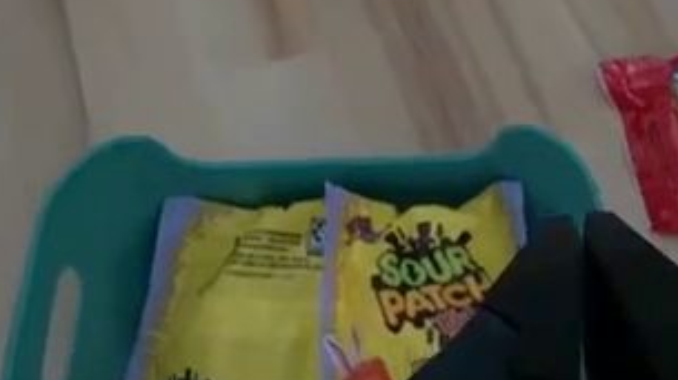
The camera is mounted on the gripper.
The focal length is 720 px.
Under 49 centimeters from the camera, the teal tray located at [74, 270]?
Yes
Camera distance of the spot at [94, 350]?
23.4 centimeters
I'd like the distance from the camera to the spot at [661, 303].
7.1 centimeters
